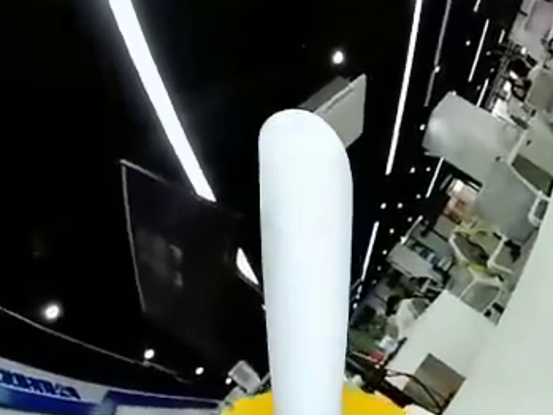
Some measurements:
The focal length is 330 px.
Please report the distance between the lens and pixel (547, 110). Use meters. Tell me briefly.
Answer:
The range from the camera to pixel (547, 110) is 2.340 meters.
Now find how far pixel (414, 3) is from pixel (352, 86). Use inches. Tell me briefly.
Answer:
The 3D distance between pixel (352, 86) and pixel (414, 3) comes to 61.4 inches.
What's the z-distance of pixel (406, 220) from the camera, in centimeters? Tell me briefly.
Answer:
The camera is separated from pixel (406, 220) by 561.4 centimeters.
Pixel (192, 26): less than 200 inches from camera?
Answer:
Yes
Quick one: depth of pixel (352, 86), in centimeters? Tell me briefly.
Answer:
The range from the camera to pixel (352, 86) is 320.9 centimeters.
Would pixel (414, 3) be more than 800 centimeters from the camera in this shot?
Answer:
No
